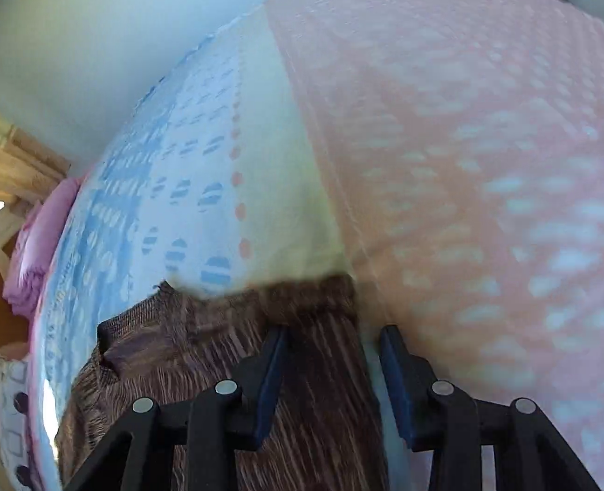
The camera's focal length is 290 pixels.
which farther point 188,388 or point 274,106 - point 274,106
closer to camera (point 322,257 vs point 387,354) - point 387,354
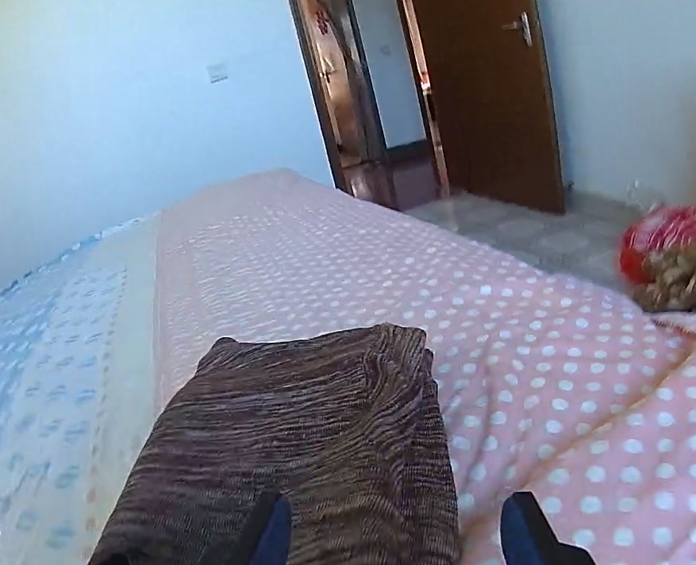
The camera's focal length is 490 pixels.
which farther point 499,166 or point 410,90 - point 410,90
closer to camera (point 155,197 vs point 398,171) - point 155,197
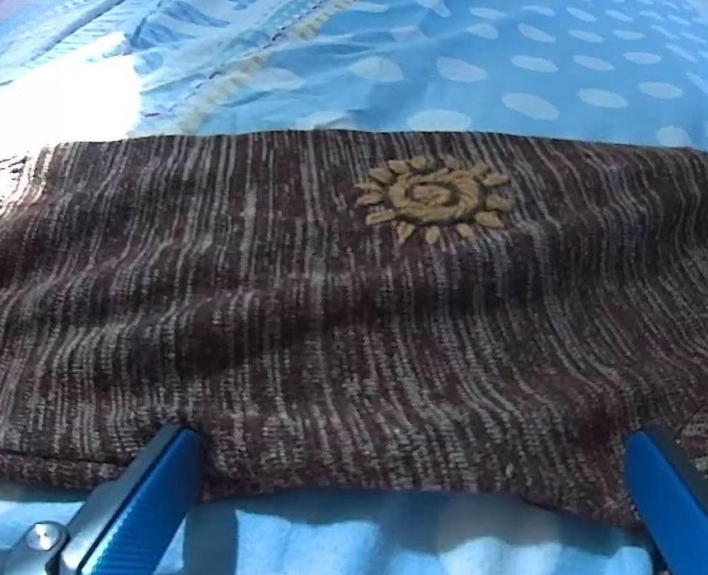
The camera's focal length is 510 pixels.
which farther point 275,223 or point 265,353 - point 275,223
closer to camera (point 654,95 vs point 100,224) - point 100,224
